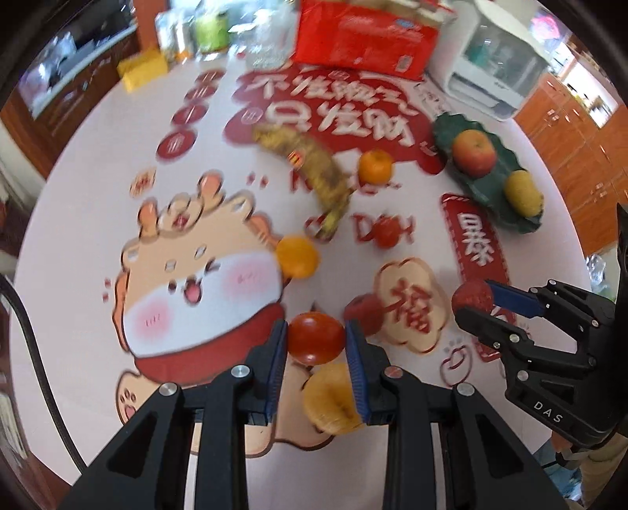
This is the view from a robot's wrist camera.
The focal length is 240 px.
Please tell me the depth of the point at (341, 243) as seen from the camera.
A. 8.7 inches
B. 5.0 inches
A.

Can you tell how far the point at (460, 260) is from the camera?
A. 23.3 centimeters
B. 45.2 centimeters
A.

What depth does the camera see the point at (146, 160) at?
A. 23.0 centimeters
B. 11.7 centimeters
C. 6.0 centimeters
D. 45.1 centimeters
A.

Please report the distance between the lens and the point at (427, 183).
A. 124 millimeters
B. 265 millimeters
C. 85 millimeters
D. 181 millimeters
B.

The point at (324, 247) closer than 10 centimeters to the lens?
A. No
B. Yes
A.

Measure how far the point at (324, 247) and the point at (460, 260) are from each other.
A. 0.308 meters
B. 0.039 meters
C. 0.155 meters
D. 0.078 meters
C.

